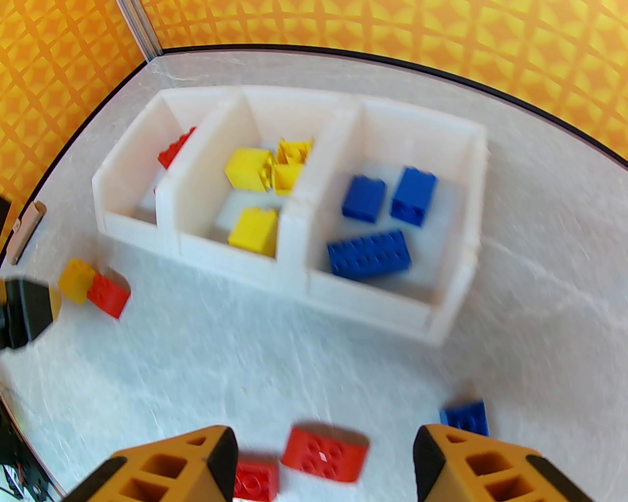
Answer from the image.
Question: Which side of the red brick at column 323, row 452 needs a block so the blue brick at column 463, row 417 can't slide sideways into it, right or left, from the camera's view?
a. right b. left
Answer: a.

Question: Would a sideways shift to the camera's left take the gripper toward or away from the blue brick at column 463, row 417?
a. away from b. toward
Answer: a.

